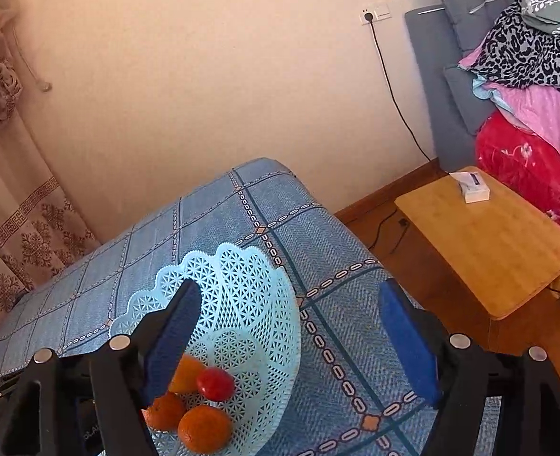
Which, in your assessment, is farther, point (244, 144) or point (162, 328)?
point (244, 144)

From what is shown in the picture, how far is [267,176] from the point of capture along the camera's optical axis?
474 millimetres

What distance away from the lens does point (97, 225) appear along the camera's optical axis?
3.792ft

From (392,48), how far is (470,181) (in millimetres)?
721

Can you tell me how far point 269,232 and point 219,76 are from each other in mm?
898

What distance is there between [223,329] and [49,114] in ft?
3.997

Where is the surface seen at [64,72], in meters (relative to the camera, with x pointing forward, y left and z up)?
(0.802, 0.869, 0.596)

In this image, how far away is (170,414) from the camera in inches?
7.32

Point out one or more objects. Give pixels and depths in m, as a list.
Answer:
- red tomato [216,384]: 0.191 m

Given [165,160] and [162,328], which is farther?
[165,160]

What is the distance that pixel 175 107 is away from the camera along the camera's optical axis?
3.342 ft

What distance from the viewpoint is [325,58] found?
1.052m

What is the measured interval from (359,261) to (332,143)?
1.074m

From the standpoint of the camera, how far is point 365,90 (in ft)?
3.800

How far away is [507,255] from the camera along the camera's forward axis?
620 millimetres

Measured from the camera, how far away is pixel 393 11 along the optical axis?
0.982 metres

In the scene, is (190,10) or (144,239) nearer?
(144,239)

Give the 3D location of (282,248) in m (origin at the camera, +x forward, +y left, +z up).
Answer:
(0.328, -0.002, -0.023)
